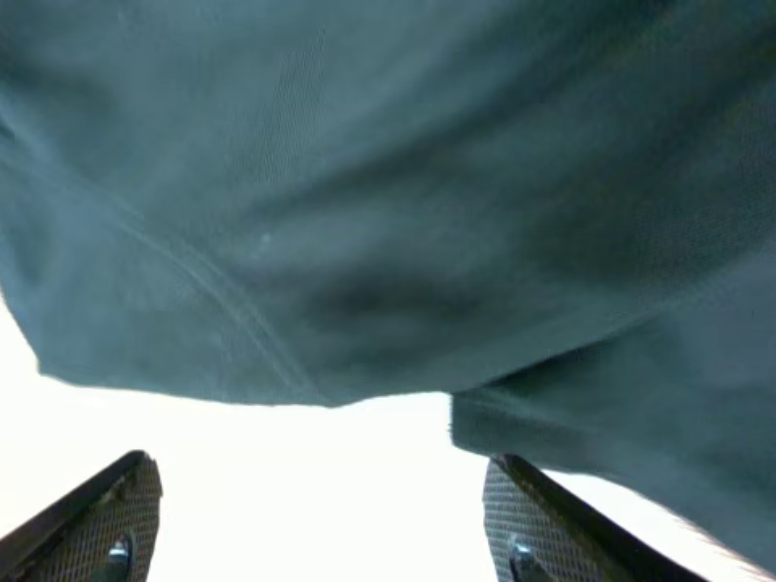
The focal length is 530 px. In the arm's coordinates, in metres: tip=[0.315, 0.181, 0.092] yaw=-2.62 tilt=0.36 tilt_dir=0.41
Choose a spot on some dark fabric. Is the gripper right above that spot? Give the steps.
Dark fabric: at (348, 201)
Where the gripper would land: (422, 289)
Gap right in the picture ≈ -0.028 m
Gap up in the picture ≈ 0.027 m
Picture right, in the arm's axes = (cos(yaw), sin(yaw)) = (cos(-2.62), sin(-2.62)) = (-0.867, -0.498)
Picture up, in the arm's axes = (-sin(yaw), cos(yaw)) = (0.498, -0.867)
Move = gap right × picture right + gap up × picture up = -0.028 × (-0.867, -0.498) + 0.027 × (0.498, -0.867) = (0.038, -0.009) m
New position = tip + move = (0.315, 0.181) + (0.038, -0.009) = (0.353, 0.172) m
Distance to move = √(0.038² + (-0.009)²) = 0.039 m
Lined up (within 0.02 m)? 0.039 ≥ 0.02, so no
